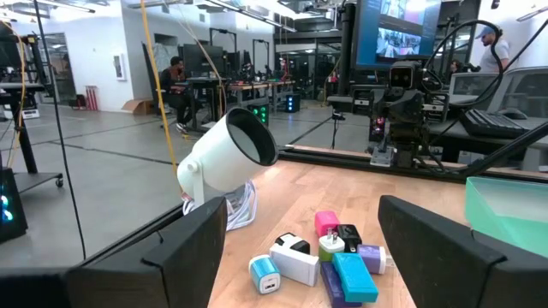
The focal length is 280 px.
To tow the teal charger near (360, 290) toward the nearer side edge of the picture, do you pull it left? -> no
Sweeping left in the camera image, does the gripper travel toward or away from the teal charger? -> away from
